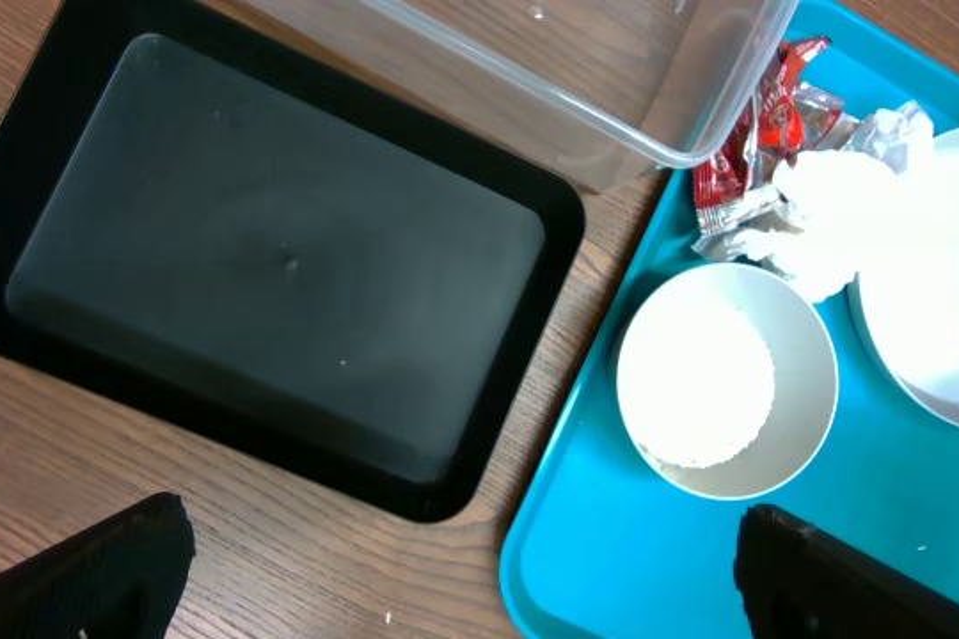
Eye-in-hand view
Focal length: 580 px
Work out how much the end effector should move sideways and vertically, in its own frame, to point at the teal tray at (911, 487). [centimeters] The in-plane displacement from the gripper axis to the teal tray at (911, 487) amounts to 27.7cm to the right and 17.6cm down.
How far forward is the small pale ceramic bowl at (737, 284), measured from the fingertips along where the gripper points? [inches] Roughly 8.6in ahead of the tips.
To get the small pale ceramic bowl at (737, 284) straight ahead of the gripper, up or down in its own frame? It's down in the gripper's frame.
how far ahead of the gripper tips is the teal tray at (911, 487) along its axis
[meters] 0.203m along the approach axis.
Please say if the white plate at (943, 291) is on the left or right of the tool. Right, as far as I can tell.
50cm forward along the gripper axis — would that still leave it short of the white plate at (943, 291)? no
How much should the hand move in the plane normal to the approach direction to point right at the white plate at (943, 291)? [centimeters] The gripper should go 30.1cm to the right and 6.9cm down.
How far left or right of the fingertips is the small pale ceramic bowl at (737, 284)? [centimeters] 14.8cm to the right, approximately.
